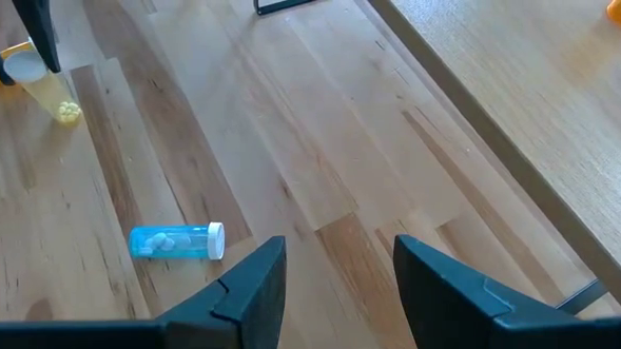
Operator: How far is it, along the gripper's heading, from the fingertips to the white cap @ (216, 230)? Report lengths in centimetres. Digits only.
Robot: 12.2
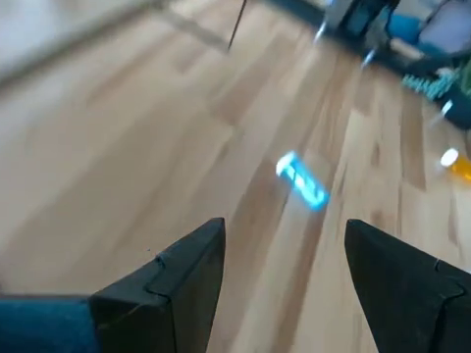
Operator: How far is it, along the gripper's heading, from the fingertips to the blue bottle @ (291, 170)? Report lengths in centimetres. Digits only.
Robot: 22.6
